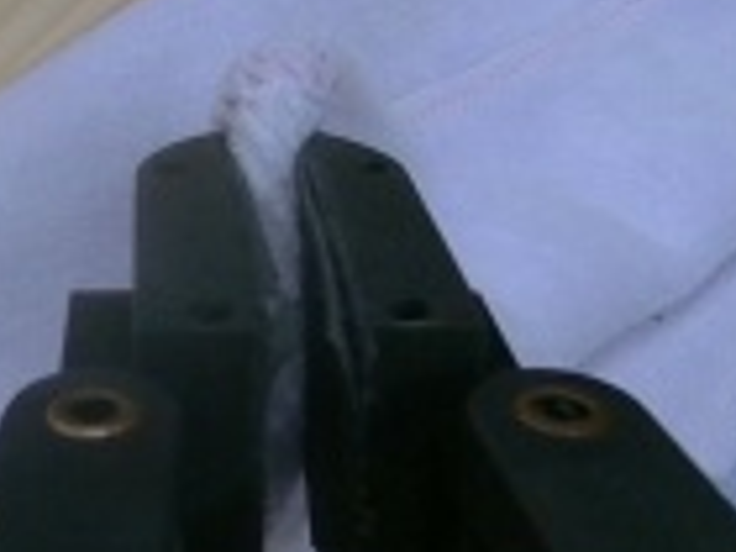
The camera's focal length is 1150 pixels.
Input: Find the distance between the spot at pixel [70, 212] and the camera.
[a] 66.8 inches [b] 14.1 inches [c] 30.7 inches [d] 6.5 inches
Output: d
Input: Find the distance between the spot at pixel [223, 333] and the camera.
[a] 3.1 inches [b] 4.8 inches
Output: a
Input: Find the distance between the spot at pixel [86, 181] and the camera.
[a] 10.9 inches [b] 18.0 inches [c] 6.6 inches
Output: c
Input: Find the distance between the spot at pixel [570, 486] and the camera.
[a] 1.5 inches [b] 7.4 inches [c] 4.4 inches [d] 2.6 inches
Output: d
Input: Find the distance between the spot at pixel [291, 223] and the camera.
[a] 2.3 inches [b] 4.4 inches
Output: b
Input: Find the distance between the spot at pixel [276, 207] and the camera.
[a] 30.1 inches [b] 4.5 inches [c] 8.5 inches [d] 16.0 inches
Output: b
